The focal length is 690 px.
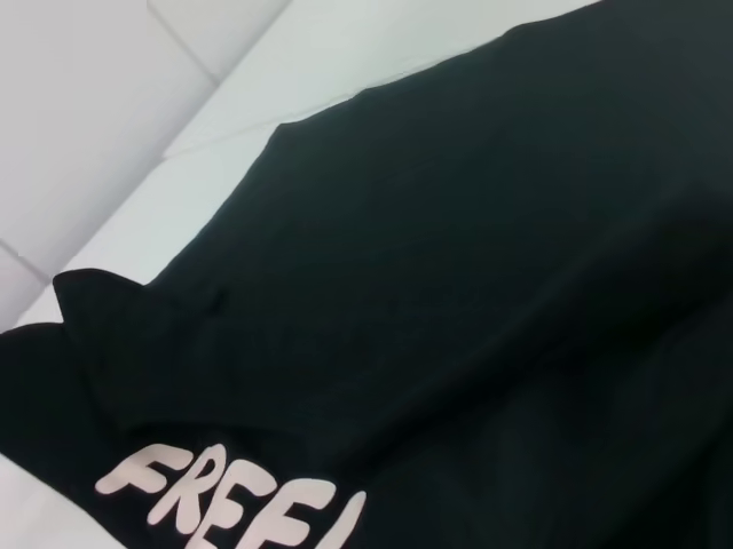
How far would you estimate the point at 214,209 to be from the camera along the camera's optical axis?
69.9 cm

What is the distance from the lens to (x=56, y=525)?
43.9 cm

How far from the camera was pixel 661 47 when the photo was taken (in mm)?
412

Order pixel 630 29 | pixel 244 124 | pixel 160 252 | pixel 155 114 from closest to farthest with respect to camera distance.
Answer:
pixel 630 29
pixel 160 252
pixel 244 124
pixel 155 114

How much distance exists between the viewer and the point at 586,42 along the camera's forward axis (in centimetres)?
46.5

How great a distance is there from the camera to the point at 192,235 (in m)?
0.687

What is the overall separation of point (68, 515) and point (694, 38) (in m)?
0.472

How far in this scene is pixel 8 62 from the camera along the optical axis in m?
0.905

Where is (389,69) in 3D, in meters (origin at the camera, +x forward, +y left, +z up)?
(0.676, -0.016, 0.202)

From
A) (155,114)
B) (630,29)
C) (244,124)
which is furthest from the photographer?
(155,114)

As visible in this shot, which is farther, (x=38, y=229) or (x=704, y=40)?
(x=38, y=229)

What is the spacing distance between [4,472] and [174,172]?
1.498ft

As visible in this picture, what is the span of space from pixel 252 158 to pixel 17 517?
1.349 feet

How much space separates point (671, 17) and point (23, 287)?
2.729 feet

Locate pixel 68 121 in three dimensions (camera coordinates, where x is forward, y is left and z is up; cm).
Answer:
(95.9, 41.8, 21.3)

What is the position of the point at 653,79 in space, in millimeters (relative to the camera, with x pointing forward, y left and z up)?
(395, -158, 111)

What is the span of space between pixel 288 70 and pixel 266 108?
0.298 ft

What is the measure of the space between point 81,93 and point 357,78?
1.534ft

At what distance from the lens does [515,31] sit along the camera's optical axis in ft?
1.783

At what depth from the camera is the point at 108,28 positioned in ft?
3.260

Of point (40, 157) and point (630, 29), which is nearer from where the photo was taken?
point (630, 29)

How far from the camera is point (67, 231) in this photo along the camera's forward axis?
37.87 inches
